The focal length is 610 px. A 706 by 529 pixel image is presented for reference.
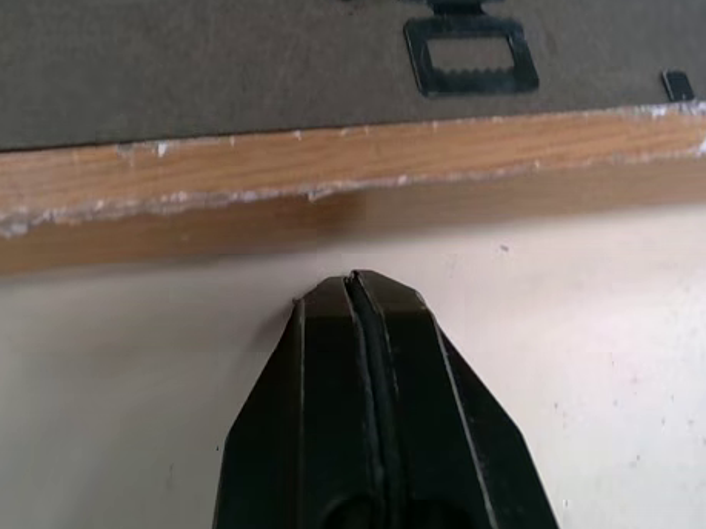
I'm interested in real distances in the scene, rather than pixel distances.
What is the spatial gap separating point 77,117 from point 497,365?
78mm

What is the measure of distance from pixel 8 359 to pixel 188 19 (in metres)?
0.060

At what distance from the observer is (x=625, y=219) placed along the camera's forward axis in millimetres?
120

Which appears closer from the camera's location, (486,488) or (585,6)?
(486,488)

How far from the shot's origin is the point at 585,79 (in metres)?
0.101

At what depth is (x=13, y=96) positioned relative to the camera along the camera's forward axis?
0.077 metres

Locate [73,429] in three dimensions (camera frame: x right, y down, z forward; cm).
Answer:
(-4.2, 2.5, 9.0)

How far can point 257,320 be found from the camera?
96mm

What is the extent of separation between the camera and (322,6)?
0.313 feet

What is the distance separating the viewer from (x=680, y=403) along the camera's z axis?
0.363 feet

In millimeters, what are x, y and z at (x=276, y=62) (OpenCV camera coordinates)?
(-11, -30, 88)

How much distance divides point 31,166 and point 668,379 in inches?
4.28

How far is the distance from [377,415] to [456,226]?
47 millimetres

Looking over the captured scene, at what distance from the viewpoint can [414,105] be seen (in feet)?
0.298

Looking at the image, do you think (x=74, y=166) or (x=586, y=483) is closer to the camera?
(x=74, y=166)

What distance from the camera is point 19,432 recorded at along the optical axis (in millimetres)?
88

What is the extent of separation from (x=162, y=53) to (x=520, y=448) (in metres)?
0.070

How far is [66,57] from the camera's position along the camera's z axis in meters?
0.082

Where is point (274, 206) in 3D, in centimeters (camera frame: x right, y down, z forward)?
(-1.1, -0.8, 8.3)

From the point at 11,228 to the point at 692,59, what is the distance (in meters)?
0.113

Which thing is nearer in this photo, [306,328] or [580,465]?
[306,328]
